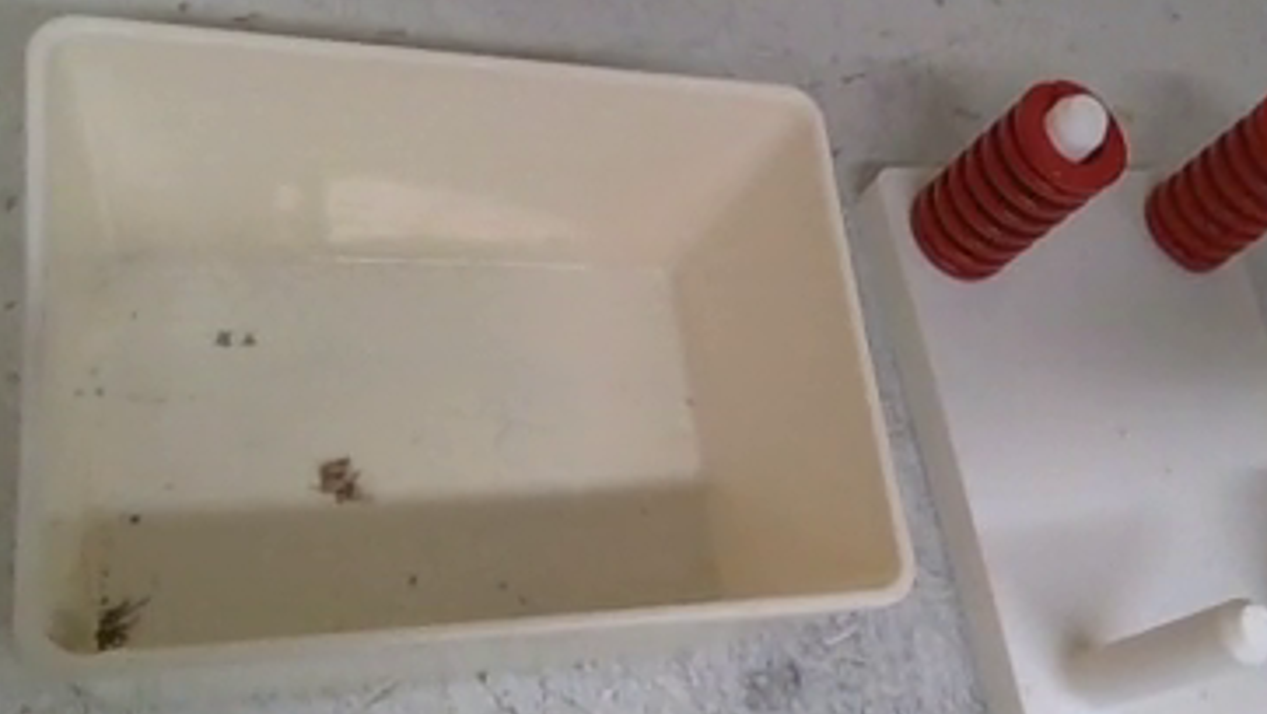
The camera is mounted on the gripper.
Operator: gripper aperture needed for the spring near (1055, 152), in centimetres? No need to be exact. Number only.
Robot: 3
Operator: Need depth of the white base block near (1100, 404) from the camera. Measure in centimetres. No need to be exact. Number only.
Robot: 36
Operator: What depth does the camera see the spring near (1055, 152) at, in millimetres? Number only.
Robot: 317
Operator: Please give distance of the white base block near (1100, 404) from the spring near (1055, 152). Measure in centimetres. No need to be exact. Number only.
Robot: 8
